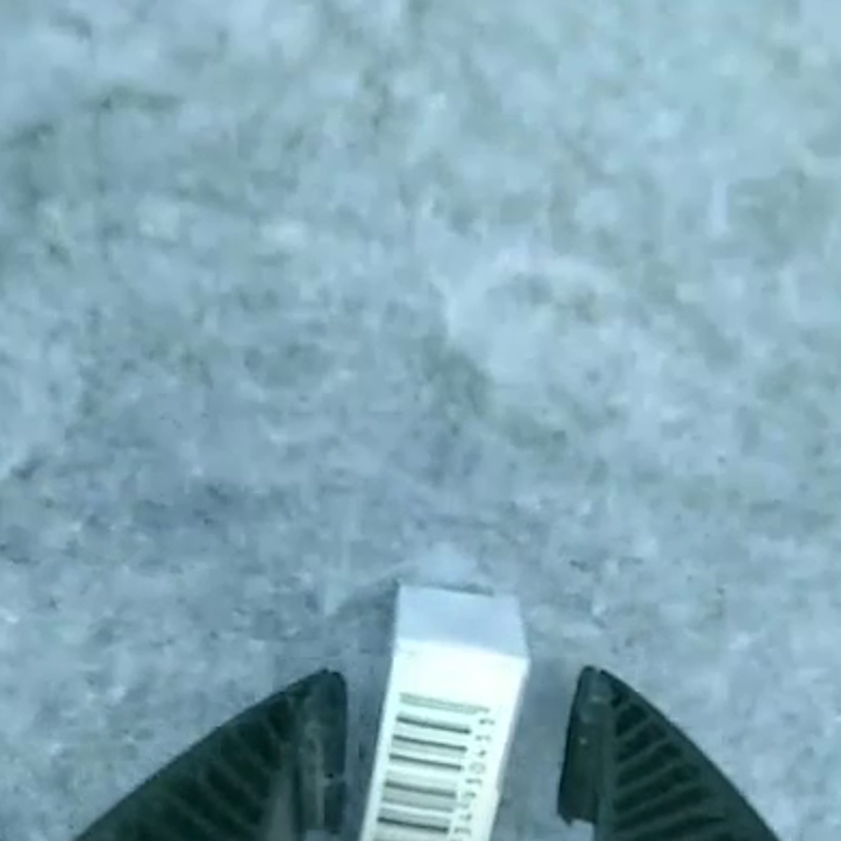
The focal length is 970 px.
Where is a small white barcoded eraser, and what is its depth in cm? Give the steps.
Pixel: (435, 831)
Edge pixels: (366, 802), (494, 824)
Size in the image = sqrt((494 - 366)^2 + (824 - 802)^2) = 130 px
Actual size ≈ 1.5 cm
Depth = focal length * actual size / size in the image = 970 * 1.5 / 130 = 11.2 cm
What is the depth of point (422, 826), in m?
0.115
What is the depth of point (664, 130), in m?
0.100
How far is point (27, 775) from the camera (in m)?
0.133
